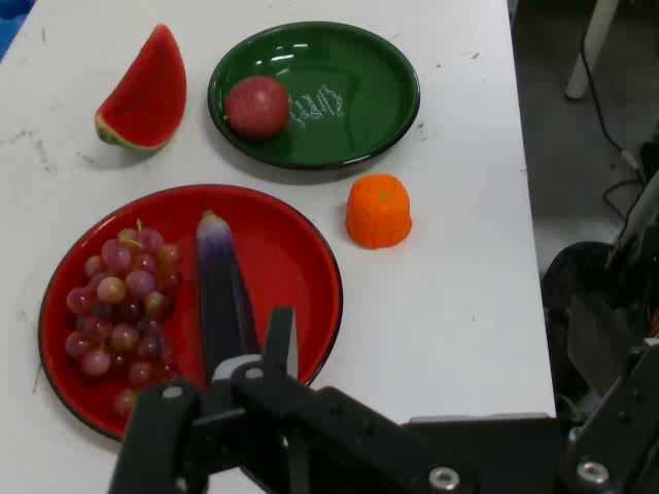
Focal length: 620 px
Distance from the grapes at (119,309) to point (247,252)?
5.3 inches

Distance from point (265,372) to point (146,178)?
21.0 inches

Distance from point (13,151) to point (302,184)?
12.0 inches

